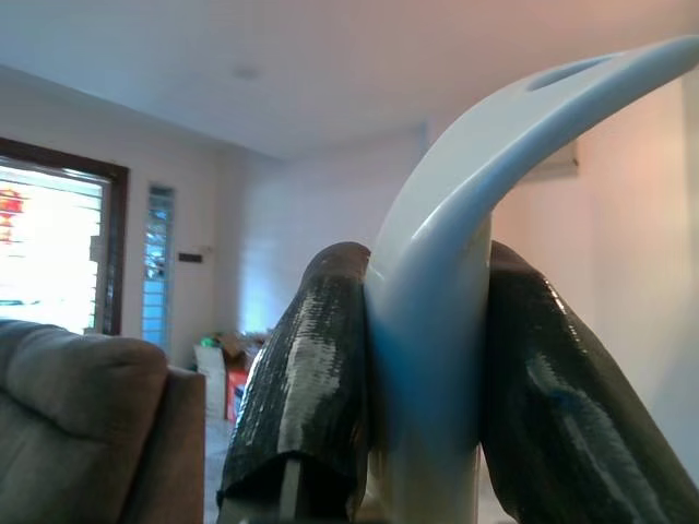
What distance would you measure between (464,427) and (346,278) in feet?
0.10

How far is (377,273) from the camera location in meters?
0.07

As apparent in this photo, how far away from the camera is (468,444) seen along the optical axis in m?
0.07

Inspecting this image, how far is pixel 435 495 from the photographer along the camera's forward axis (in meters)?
0.08

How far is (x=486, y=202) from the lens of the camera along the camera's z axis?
0.212ft

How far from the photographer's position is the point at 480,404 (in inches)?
2.74

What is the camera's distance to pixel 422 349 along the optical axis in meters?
0.07

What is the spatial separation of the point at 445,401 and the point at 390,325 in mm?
15

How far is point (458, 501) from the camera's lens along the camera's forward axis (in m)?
0.08

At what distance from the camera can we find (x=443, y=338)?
6.4 cm

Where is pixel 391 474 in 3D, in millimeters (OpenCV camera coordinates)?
(7, 38, 78)

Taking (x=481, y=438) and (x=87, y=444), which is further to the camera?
(x=87, y=444)

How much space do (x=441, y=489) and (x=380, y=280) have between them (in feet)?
0.13

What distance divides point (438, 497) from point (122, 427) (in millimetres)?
944

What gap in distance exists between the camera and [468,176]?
0.06 meters

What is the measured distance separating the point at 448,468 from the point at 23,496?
44.65 inches

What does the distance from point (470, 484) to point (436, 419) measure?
25 millimetres

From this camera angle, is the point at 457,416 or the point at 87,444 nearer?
the point at 457,416

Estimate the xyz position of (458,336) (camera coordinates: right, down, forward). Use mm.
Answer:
(16, 12, 65)

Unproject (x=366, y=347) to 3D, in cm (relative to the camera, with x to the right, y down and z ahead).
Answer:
(0.2, 1.4, 6.9)
